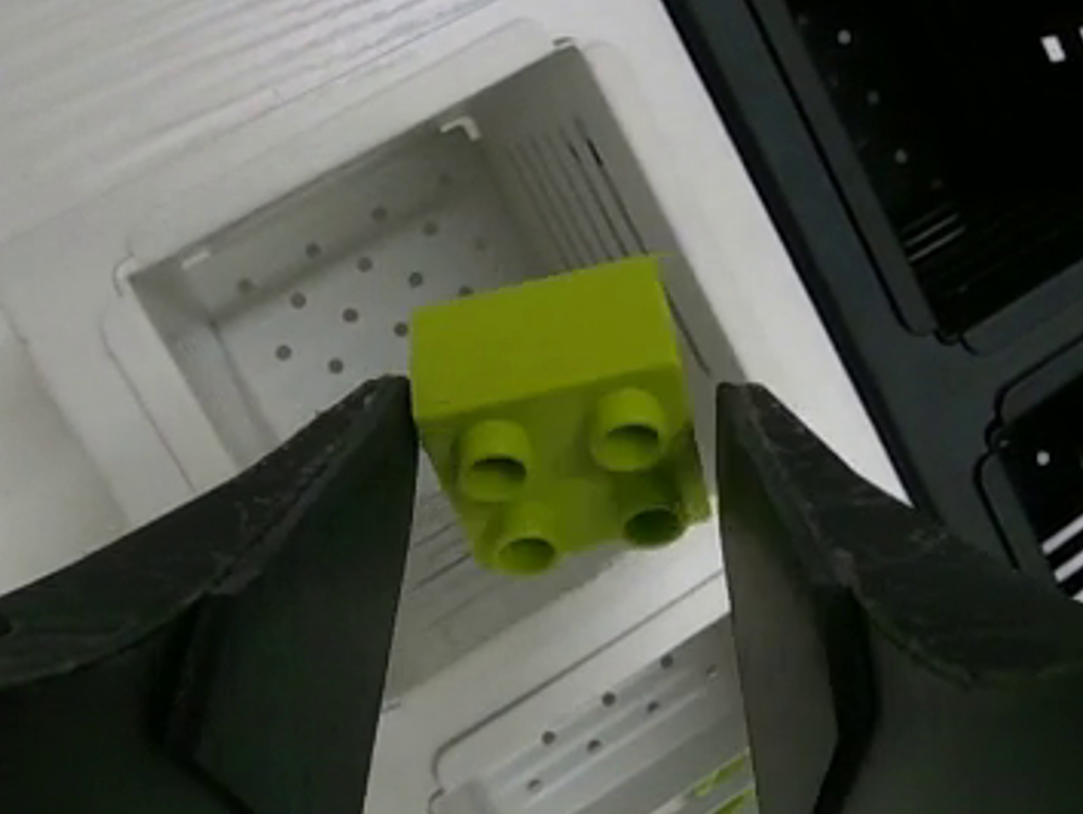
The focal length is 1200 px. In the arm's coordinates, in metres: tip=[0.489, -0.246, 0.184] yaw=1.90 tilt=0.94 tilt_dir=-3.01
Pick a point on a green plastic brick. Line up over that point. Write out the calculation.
Green plastic brick: at (552, 411)
Spot straight below the gripper: (558, 404)
Offset right in the image ~ -0.001 m
Offset up in the image ~ -0.001 m
Image right, in the arm's axes = (cos(yaw), sin(yaw)) = (cos(1.90), sin(1.90)) = (-0.323, 0.946)
Image up, in the arm's axes = (-sin(yaw), cos(yaw)) = (-0.946, -0.323)
Move = offset right * image right + offset up * image up = -0.001 * (-0.323, 0.946) + (-0.001) * (-0.946, -0.323) = (0.001, -0.001) m
Target = tip + move = (0.489, -0.246) + (0.001, -0.001) = (0.490, -0.247) m
Length of the move = sqrt(0.001**2 + (-0.001)**2) = 0.001 m
Lined up before moving (within 0.02 m)? 0.001 < 0.02, so yes
